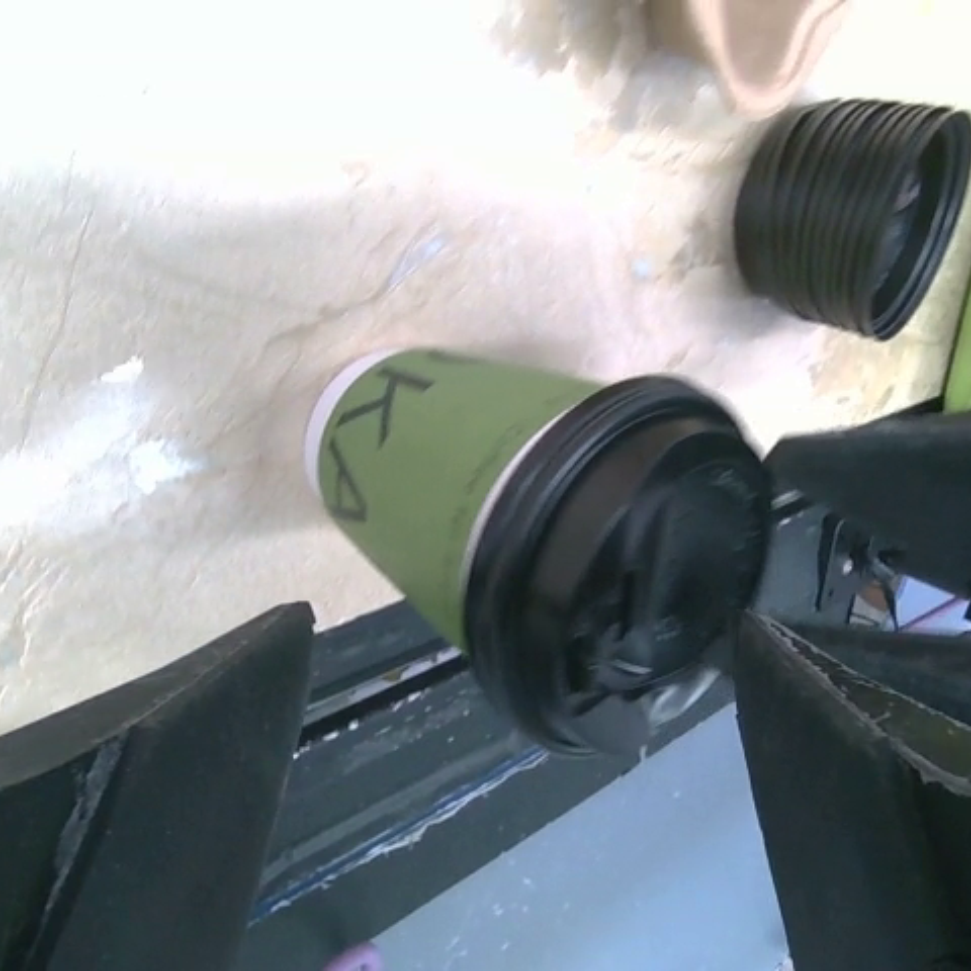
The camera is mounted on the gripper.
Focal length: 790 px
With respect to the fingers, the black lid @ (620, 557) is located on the right.
